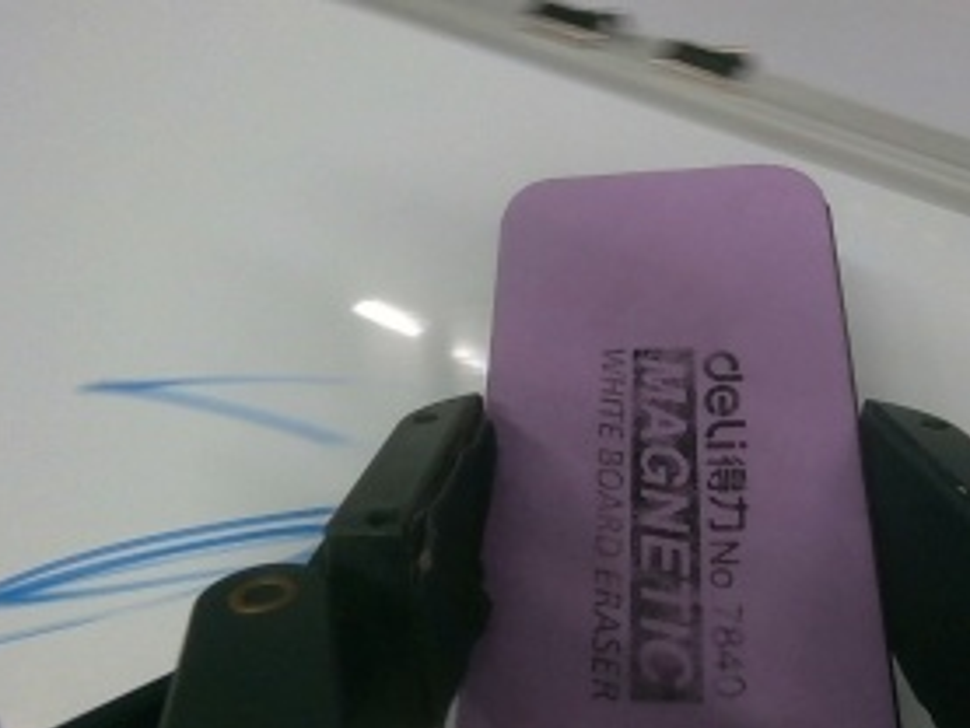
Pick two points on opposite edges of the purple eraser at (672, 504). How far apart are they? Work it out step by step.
True size ~ 4.2 cm
Edges: (495, 504), (863, 504)
Apparent size = 863 - 495 = 368 px
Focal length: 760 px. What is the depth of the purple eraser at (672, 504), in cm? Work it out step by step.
Distance from the camera = focal length * true size / apparent size = 760 * 4.2 / 368 = 8.7 cm
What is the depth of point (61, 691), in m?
0.120
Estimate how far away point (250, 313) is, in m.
0.147
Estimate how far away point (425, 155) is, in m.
0.162
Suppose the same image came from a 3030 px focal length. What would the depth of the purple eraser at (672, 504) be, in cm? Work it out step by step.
Distance from the camera = focal length * true size / apparent size = 3030 * 4.2 / 368 = 34.6 cm
